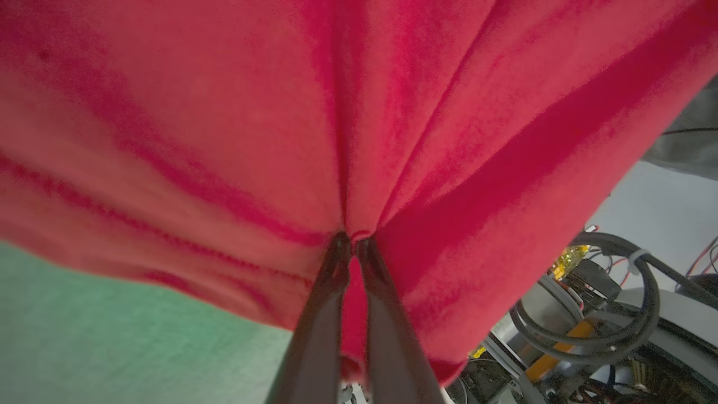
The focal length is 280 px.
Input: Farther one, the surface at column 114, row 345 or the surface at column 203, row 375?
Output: the surface at column 203, row 375
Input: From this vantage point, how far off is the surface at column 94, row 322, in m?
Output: about 0.064 m
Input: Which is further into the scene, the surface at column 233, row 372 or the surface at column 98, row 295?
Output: the surface at column 233, row 372
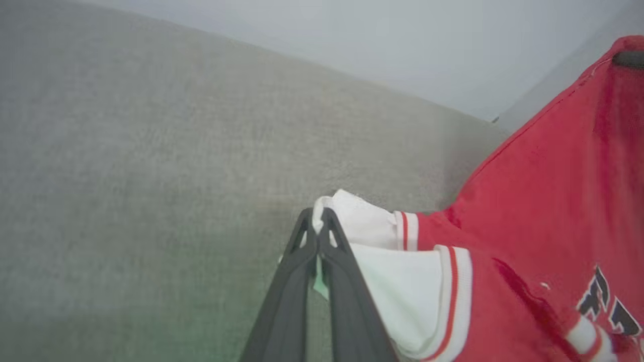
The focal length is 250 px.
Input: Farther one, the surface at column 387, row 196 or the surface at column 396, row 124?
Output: the surface at column 396, row 124
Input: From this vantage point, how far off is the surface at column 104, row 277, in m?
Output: about 0.126 m
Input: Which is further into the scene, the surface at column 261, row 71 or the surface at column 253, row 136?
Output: the surface at column 261, row 71
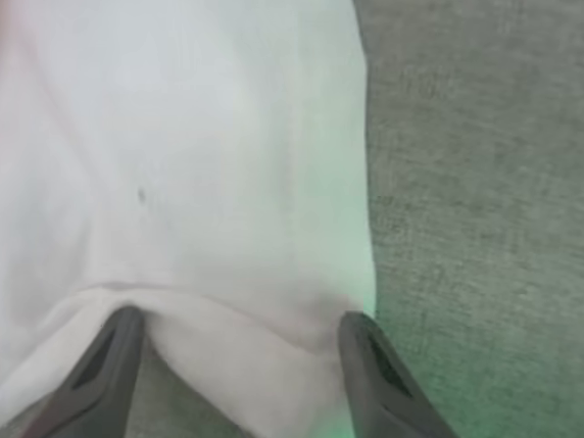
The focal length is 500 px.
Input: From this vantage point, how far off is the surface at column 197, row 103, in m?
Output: about 0.102 m
